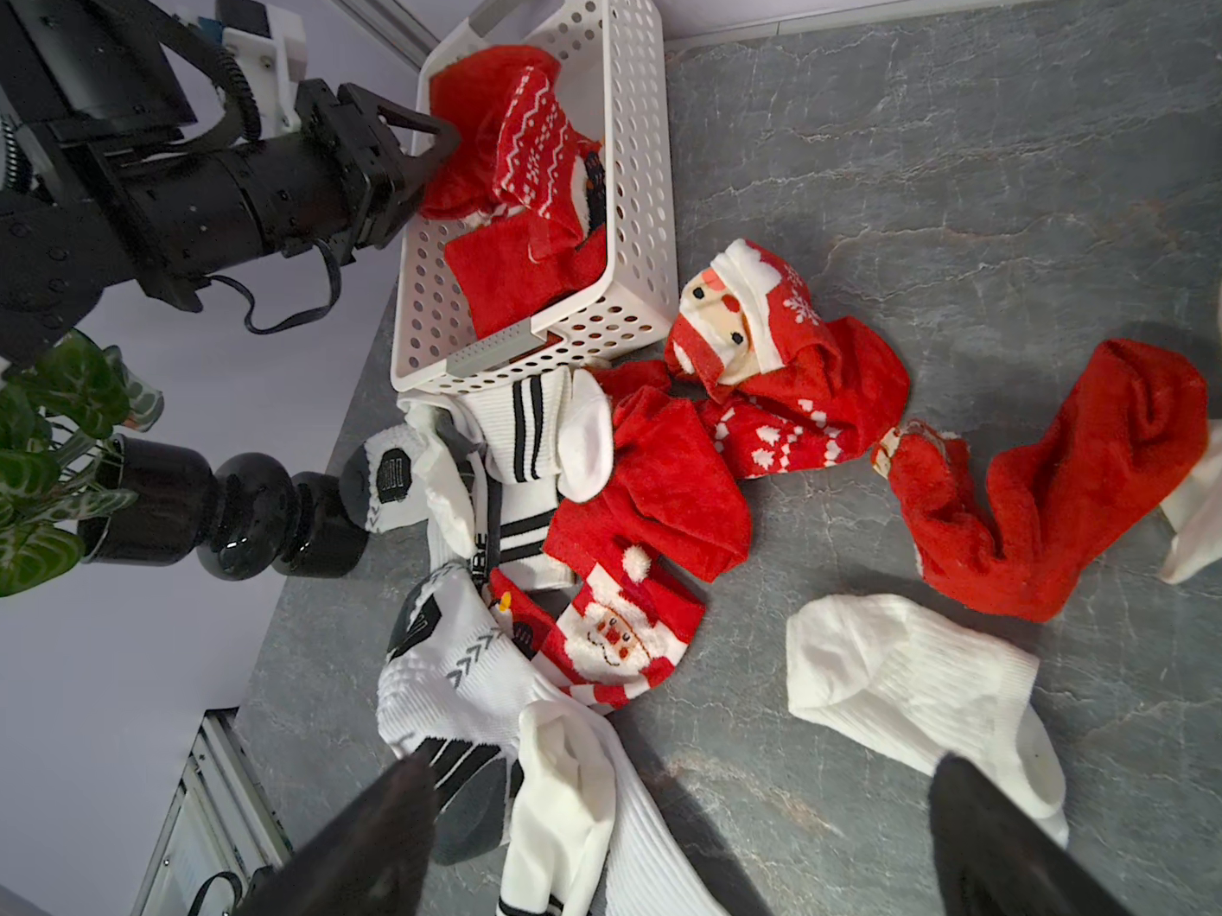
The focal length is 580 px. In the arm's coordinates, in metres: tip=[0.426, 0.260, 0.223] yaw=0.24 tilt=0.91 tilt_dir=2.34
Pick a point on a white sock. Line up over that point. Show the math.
White sock: pixel (911, 679)
Going straight down, the gripper lands at: (917, 709)
Error right in the image ~ -0.002 m
Error up in the image ~ 0.011 m
Image right, in the arm's axes = (cos(yaw), sin(yaw)) = (cos(0.24), sin(0.24)) = (0.971, 0.238)
Image up, in the arm's axes = (-sin(yaw), cos(yaw)) = (-0.238, 0.971)
Move = error right * image right + error up * image up = -0.002 * (0.971, 0.238) + 0.011 * (-0.238, 0.971) = (-0.005, 0.010) m
New position = tip + move = (0.426, 0.260) + (-0.005, 0.010) = (0.421, 0.270) m
Length of the move = sqrt((-0.005)**2 + 0.010**2) = 0.011 m
Lined up before moving (within 0.02 m)? 0.011 < 0.02, so yes
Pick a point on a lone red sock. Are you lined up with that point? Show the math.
Lone red sock: pixel (1081, 481)
Going straight down, the gripper lands at: (917, 709)
Error right in the image ~ 0.069 m
Error up in the image ~ 0.079 m
Image right, in the arm's axes = (cos(yaw), sin(yaw)) = (cos(0.24), sin(0.24)) = (0.971, 0.238)
Image up, in the arm's axes = (-sin(yaw), cos(yaw)) = (-0.238, 0.971)
Move = error right * image right + error up * image up = 0.069 * (0.971, 0.238) + 0.079 * (-0.238, 0.971) = (0.048, 0.093) m
New position = tip + move = (0.426, 0.260) + (0.048, 0.093) = (0.474, 0.353) m
Length of the move = sqrt(0.048**2 + 0.093**2) = 0.105 m
Lined up (within 0.02 m)? 0.105 >= 0.02, so no
